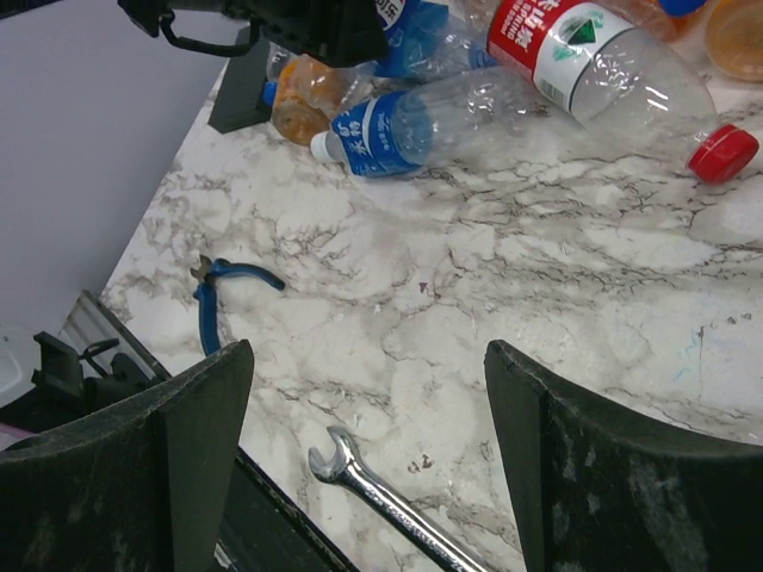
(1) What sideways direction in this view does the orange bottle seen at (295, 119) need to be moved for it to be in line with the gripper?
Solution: right
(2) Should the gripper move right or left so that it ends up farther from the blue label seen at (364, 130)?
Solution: right
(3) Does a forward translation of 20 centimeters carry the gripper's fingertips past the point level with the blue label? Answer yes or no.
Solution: no
